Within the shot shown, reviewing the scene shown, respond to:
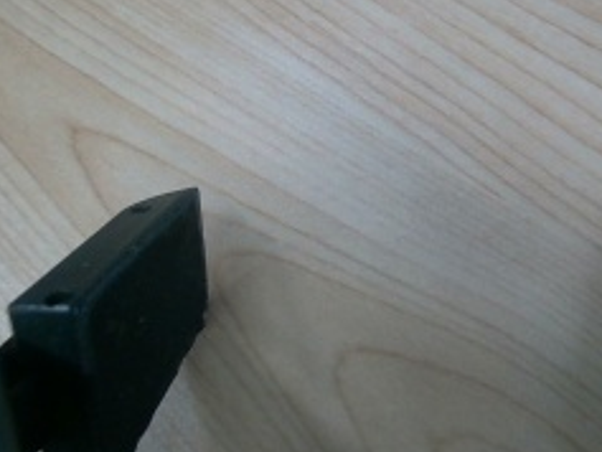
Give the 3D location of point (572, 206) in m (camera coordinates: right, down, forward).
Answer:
(0.057, -0.004, 0.109)

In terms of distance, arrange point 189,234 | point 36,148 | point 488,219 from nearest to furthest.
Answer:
point 189,234 < point 488,219 < point 36,148

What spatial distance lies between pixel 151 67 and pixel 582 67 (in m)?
0.102

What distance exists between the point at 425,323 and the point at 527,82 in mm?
61

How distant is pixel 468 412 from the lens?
9.8 cm

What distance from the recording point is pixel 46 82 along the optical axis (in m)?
0.138

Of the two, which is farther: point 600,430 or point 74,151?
point 74,151

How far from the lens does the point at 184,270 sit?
0.288ft

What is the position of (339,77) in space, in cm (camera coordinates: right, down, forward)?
(0.9, -3.5, 12.8)

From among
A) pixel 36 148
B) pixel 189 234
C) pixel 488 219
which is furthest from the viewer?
pixel 36 148

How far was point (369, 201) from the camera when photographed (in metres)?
0.115

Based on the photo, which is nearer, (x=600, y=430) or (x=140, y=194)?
(x=600, y=430)

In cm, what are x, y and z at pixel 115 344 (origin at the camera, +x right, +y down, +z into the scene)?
(-2.2, 1.4, 7.0)

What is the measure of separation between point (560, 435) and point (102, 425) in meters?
0.075

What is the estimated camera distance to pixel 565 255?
4.15 inches

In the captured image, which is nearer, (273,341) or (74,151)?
(273,341)

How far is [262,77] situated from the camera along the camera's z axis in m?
0.130

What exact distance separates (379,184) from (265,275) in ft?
0.099

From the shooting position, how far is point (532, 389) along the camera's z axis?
9.8cm

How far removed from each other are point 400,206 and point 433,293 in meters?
0.019

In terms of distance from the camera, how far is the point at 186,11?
141 mm

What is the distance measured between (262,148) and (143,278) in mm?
54

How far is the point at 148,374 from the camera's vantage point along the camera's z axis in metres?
0.078
